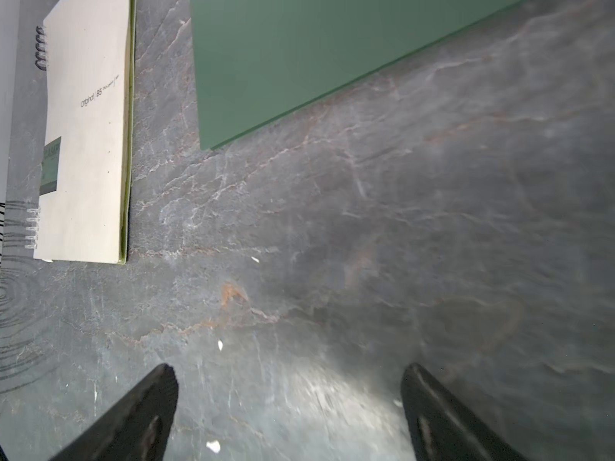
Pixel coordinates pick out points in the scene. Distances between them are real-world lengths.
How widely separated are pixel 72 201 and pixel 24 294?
0.189 meters

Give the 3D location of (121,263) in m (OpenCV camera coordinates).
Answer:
(-0.148, 0.024, 0.194)

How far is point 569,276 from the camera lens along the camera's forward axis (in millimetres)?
83

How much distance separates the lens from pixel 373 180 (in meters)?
0.110

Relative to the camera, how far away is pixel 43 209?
0.267 m

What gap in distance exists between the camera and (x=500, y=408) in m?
0.089

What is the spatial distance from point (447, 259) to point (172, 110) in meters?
0.189

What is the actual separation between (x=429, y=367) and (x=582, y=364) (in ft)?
0.132

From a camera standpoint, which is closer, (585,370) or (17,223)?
(585,370)

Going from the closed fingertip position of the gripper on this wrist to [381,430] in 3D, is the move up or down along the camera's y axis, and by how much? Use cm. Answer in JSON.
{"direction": "down", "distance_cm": 2.3}

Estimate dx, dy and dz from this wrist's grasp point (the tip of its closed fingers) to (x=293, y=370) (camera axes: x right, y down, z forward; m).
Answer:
(0.000, 0.012, 0.028)

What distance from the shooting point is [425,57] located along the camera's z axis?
0.103 metres

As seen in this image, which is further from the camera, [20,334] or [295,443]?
[20,334]

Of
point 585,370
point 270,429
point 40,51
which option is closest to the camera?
point 585,370

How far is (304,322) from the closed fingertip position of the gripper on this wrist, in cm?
2.9

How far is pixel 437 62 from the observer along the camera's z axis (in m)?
0.101

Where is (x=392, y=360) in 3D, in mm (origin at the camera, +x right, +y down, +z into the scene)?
(33, 48, 104)

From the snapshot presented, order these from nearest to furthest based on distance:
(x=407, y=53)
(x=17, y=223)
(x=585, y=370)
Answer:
(x=585, y=370), (x=407, y=53), (x=17, y=223)

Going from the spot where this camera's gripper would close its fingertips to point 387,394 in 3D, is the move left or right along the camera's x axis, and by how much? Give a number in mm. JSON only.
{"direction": "right", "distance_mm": 38}

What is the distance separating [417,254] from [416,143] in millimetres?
40

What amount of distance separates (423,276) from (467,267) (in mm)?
14

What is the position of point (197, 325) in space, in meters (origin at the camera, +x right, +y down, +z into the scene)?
(-0.069, 0.055, 0.155)

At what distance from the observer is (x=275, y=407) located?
0.127 m

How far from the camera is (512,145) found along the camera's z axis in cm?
9.0

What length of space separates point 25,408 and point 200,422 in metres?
0.323

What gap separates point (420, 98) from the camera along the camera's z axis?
103 millimetres

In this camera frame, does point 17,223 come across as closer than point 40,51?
No
